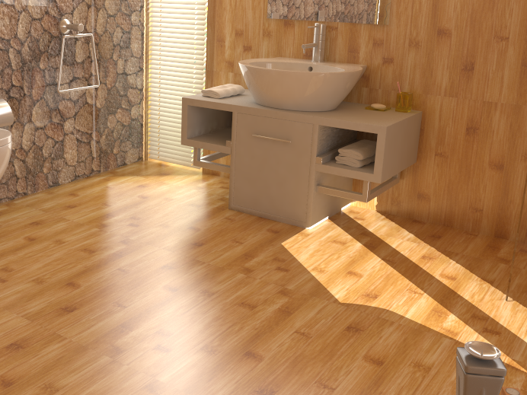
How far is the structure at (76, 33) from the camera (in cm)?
376.6
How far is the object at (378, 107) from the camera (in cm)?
343.2
